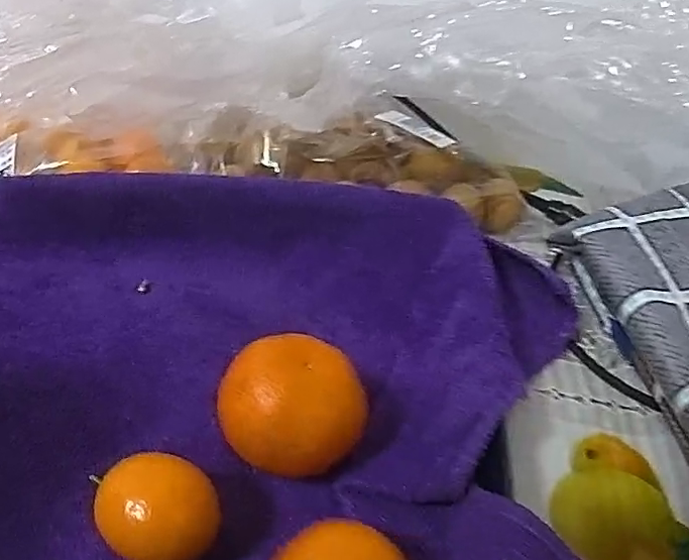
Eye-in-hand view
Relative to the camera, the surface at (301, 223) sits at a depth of 253 millimeters.
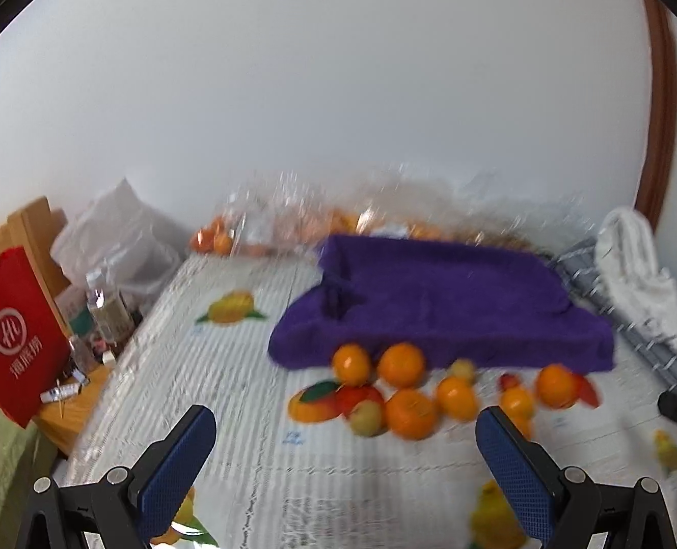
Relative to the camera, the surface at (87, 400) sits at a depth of 396 millimeters.
